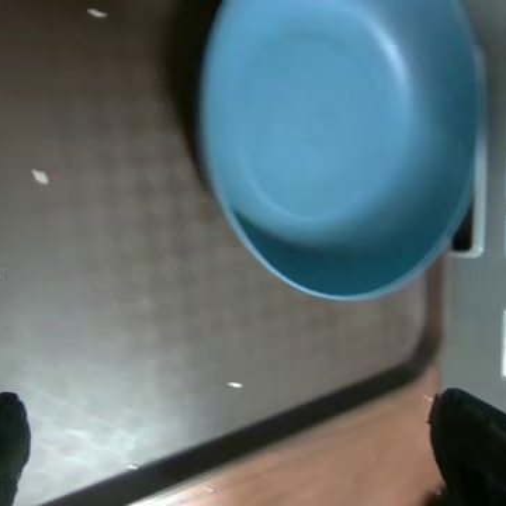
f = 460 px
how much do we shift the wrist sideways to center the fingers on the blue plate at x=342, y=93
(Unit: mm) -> 77 millimetres right
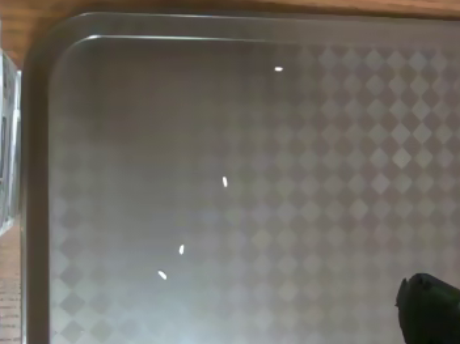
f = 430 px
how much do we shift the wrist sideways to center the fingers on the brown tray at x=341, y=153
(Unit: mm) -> 104 millimetres right
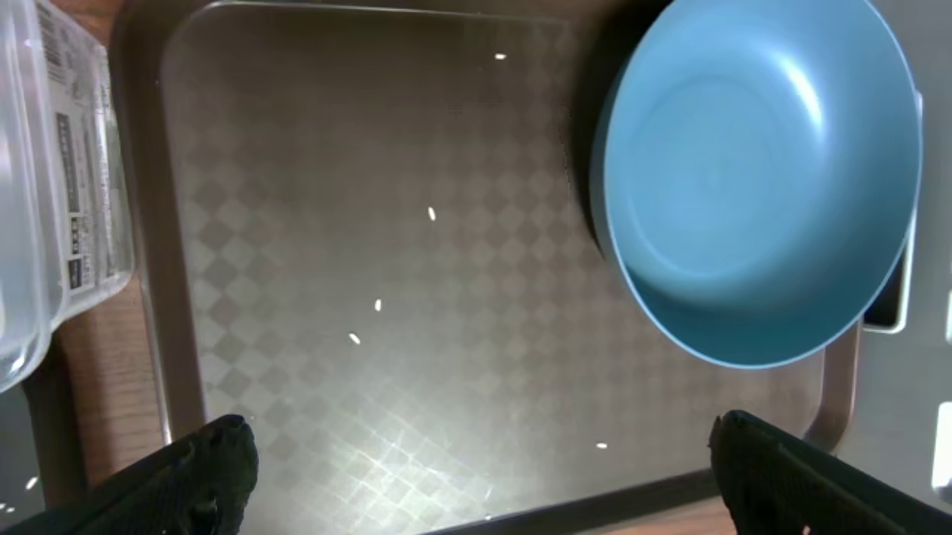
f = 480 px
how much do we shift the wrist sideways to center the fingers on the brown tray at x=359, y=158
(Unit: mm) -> 57 millimetres left
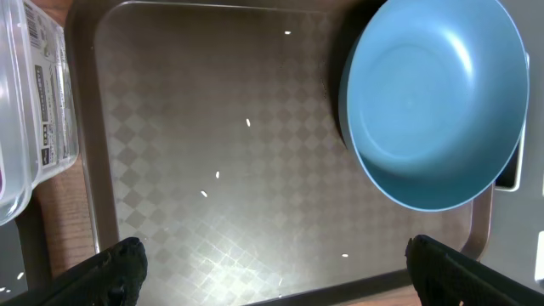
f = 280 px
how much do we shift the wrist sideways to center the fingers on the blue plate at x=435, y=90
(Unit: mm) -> 174 millimetres right
